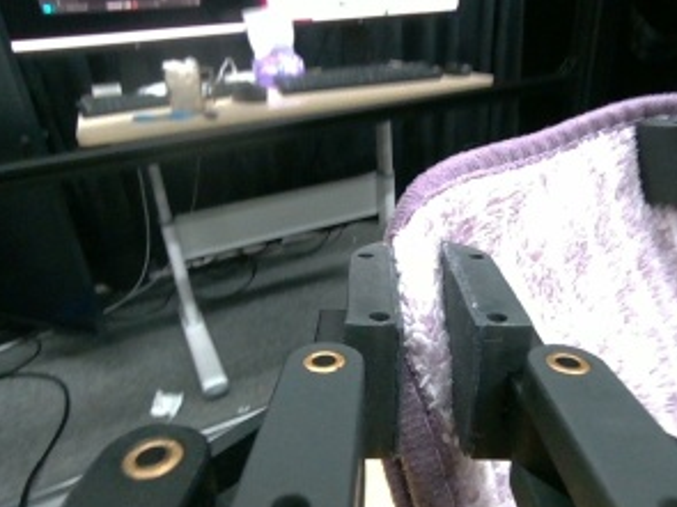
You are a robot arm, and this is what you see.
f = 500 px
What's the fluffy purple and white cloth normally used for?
Drying or wiping things
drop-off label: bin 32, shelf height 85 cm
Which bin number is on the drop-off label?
The drop-off label says bin 32.
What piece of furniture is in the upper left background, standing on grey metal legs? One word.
Desk
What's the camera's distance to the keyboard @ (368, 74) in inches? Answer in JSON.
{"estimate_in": 54.1}
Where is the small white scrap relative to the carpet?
The small white scrap is lying on the grey carpet.
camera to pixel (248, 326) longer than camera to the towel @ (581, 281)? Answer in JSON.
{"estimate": true}
